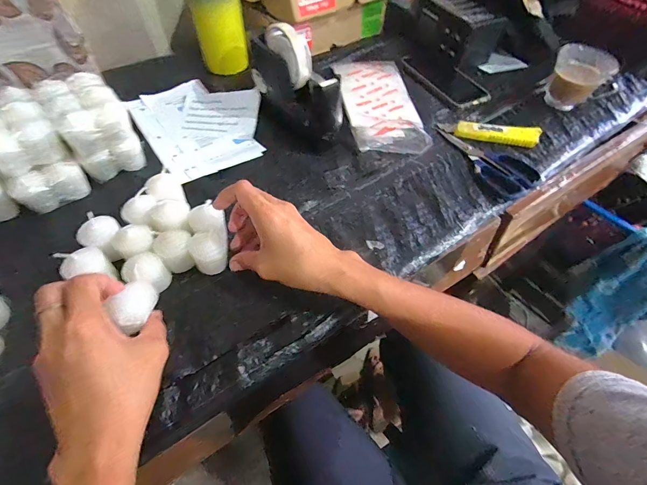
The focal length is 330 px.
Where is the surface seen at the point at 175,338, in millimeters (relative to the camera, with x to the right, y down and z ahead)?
(-144, 93, 324)

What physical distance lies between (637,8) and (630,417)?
0.847 meters

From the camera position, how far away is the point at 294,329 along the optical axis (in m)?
0.335

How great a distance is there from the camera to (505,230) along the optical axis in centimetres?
51.1

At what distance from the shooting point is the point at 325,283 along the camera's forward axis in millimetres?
320

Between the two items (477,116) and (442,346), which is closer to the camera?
(442,346)

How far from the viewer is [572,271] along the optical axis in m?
1.006

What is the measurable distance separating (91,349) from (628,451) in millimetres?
352

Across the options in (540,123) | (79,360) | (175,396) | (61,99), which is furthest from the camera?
(540,123)

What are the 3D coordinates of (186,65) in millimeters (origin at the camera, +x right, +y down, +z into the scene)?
(-283, -365, 690)

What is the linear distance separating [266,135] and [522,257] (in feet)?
3.325

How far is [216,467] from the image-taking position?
2.954 feet

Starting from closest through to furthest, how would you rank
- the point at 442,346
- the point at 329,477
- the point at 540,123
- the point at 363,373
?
the point at 442,346 → the point at 329,477 → the point at 540,123 → the point at 363,373

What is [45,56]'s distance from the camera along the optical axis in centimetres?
47.6

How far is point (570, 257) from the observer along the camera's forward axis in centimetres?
98.6

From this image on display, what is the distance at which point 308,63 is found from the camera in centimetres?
45.2

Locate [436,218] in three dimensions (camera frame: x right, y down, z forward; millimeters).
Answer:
(147, -32, 434)

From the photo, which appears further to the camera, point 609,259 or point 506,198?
point 609,259

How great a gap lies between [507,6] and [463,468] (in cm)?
77.5

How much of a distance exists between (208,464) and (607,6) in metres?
1.442

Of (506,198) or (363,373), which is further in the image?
(363,373)

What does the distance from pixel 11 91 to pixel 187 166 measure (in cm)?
21.0

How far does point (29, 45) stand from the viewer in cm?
46.1
